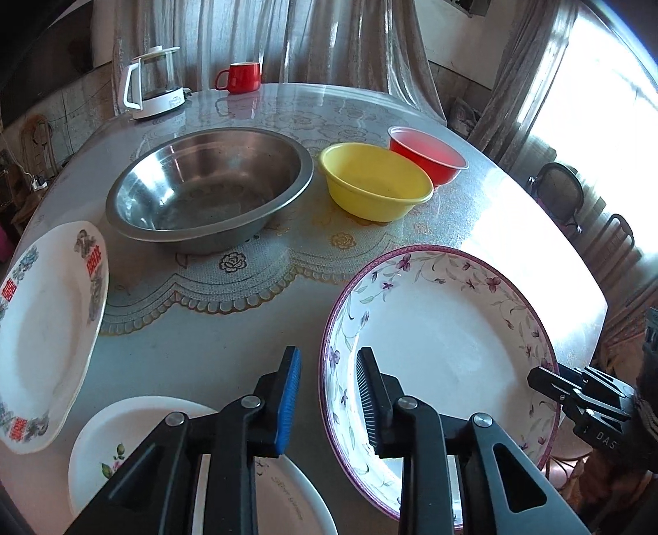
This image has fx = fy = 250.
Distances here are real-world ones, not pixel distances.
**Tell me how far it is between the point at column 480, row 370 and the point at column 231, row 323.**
That's roughly 183 millimeters.

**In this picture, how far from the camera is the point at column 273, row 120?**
Around 367 millimeters.

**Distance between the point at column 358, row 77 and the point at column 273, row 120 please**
It comes to 1461 millimeters.

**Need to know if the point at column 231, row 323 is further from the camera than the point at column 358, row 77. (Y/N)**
N

